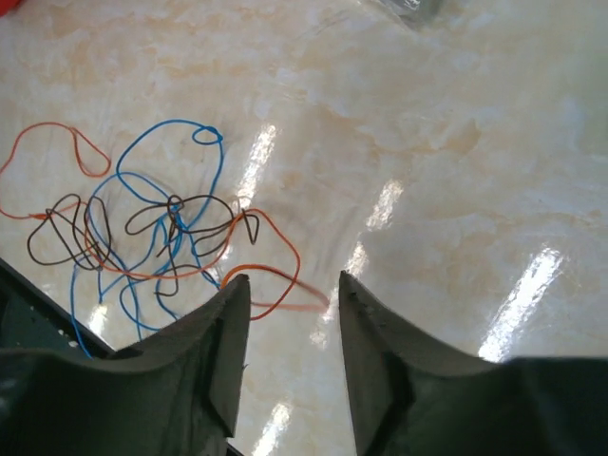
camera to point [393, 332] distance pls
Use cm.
8.9 cm.

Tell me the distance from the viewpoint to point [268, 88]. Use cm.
25.8 cm.

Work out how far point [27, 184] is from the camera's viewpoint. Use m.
0.358 m.

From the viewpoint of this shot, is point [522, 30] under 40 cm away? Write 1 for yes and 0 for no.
1

